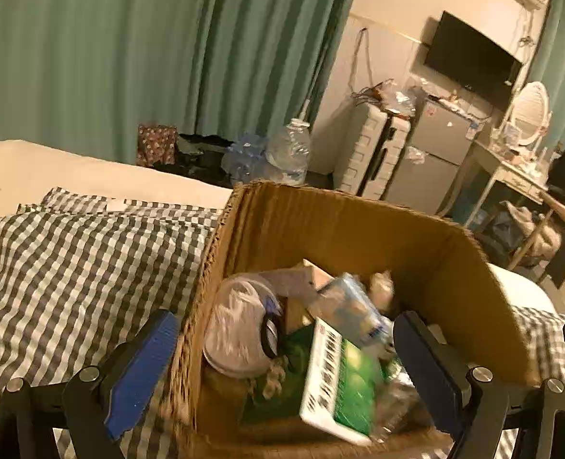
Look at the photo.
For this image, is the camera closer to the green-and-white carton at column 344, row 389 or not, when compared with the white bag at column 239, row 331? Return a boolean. true
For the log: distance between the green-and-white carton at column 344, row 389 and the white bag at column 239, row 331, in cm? approx. 10.8 cm
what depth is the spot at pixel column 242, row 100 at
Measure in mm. approx. 1920 mm
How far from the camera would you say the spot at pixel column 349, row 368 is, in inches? approx. 8.3 in
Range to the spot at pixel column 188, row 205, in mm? approx. 449 mm
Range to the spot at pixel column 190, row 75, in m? approx. 1.757 m
